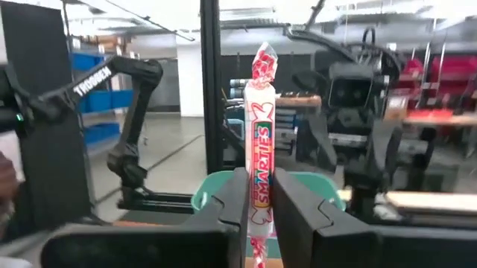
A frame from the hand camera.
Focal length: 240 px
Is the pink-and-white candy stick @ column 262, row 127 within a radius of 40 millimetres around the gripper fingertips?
Yes.
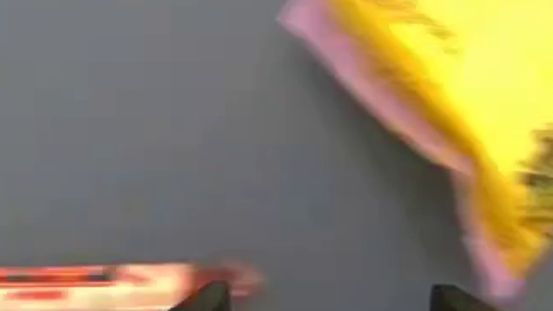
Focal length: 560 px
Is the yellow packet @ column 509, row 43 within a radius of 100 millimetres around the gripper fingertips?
Yes.
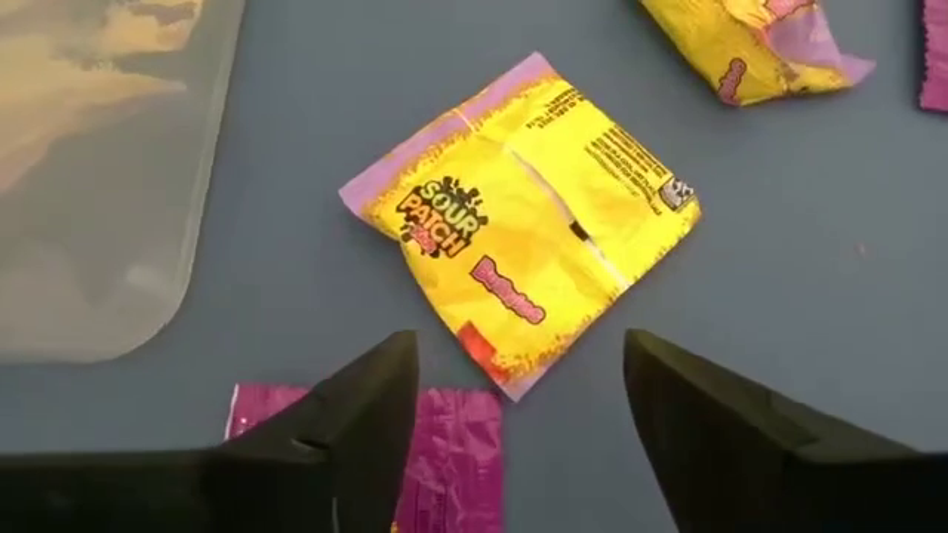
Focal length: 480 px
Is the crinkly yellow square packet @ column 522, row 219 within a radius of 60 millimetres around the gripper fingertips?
Yes.
